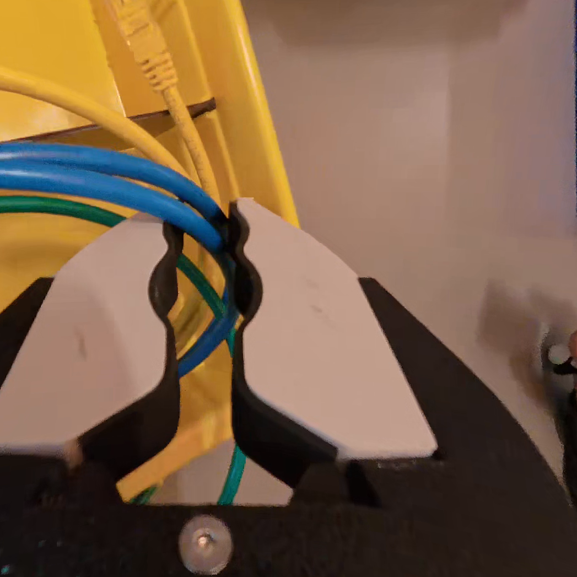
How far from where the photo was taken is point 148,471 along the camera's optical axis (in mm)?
194

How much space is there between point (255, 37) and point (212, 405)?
0.220 meters

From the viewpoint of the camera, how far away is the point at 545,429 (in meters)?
0.498

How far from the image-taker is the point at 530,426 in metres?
0.482

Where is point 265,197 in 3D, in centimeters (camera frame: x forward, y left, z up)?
(16.8, 1.0, 3.5)

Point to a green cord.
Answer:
(23, 206)

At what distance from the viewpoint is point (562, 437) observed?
51.7cm

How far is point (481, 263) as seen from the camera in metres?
0.422

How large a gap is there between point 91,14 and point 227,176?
0.126m

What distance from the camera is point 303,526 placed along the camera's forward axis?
0.055 meters

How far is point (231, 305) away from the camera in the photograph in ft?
0.484

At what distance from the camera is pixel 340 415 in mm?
72

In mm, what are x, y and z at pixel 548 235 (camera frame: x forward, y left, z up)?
(482, -244, 56)
